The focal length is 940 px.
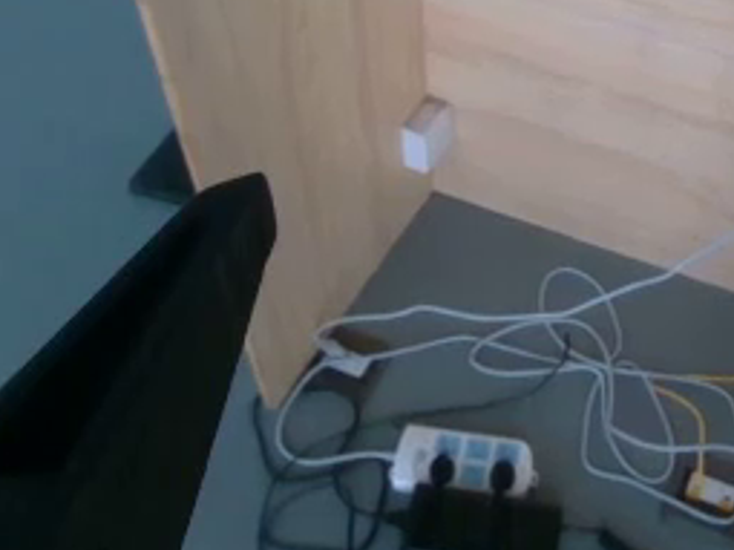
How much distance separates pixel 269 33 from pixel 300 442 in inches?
21.72

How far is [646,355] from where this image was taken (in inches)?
50.97

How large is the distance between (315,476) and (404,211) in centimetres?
41.1

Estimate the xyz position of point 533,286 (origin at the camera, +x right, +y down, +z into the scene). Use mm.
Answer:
(243, 18, 1384)

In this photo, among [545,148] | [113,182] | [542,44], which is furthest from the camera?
[113,182]

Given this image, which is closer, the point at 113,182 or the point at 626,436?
the point at 626,436

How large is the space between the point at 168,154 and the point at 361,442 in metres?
0.61

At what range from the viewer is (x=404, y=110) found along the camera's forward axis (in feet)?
4.33

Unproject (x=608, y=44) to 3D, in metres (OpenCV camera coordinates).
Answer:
(0.296, -0.284, 1.146)

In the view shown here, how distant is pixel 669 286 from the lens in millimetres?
1351

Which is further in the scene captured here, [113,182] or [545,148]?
[113,182]

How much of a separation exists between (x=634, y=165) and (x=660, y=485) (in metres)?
0.42

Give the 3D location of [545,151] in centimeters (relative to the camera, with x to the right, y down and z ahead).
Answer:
(25.0, -17.3, 132.7)

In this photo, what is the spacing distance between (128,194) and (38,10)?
1.665 feet

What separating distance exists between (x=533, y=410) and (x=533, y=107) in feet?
1.33

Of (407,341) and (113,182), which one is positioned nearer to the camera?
(407,341)

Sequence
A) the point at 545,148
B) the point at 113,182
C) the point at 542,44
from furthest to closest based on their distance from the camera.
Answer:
the point at 113,182 > the point at 545,148 > the point at 542,44

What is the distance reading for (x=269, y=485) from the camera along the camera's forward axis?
4.180 ft

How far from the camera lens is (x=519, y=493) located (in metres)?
1.19

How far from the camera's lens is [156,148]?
5.365ft

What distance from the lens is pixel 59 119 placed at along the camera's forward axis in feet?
5.59

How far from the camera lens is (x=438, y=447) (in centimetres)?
123.7

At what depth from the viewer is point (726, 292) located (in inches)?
52.54
